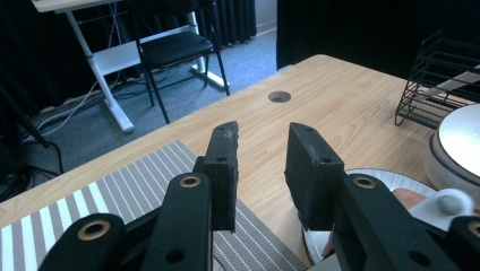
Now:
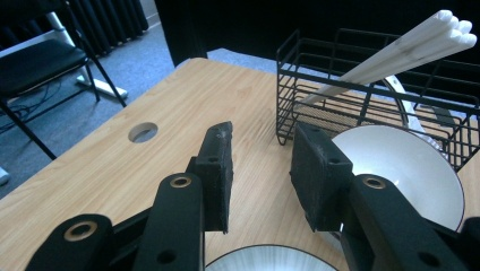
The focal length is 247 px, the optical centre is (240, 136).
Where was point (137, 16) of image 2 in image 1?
[250, 23]
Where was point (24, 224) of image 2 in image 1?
[202, 132]
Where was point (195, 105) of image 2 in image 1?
[321, 86]
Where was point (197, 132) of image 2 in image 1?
[323, 104]
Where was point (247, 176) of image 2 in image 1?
[365, 139]
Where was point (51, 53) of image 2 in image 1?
[188, 41]
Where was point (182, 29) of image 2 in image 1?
[293, 38]
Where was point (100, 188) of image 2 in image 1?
[250, 123]
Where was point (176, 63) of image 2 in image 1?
[279, 66]
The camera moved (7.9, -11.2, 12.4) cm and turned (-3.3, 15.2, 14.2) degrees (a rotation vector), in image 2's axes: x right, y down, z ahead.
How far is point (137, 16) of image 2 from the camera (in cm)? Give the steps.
In image 1: (250, 23)
Lens distortion: small
Corrected for the turn = (250, 23) rotated by (3.3, -15.2, -14.2) degrees = (151, 10)
Parallax in x = 151 - 137 = 14 px
Pixels from centre = 151 - 240 = -89 px
Depth = (focal length · move right - pixels from centre · move ahead) / parallax = (247 · 7.9 - (-89) · 12.4) / 14 = (1951.3 - (-1103.6)) / 14 = 3054.9 / 14 = 218.2 cm
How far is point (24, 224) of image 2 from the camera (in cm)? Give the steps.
In image 1: (202, 132)
Lens distortion: small
Corrected for the turn = (202, 132) rotated by (3.3, -15.2, -14.2) degrees = (129, 136)
Parallax in x = 129 - 24 = 105 px
Pixels from centre = 129 - 240 = -111 px
Depth = (focal length · move right - pixels from centre · move ahead) / parallax = (247 · 7.9 - (-111) · 12.4) / 105 = (1951.3 - (-1376.4)) / 105 = 3327.7 / 105 = 31.7 cm
